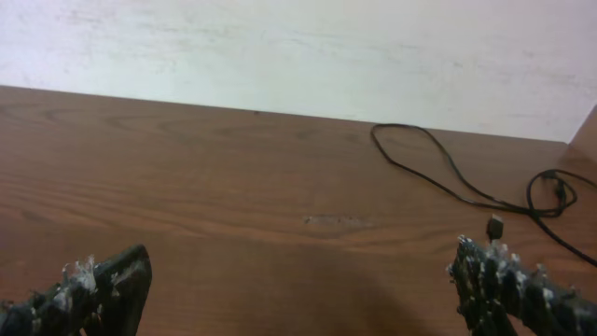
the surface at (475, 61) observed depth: 0.55 m
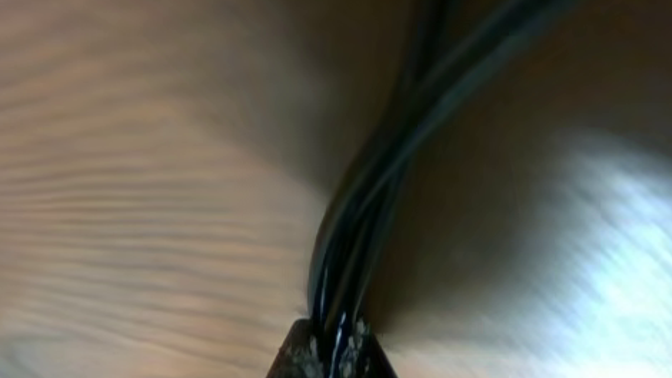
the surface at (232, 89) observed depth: 0.07 m
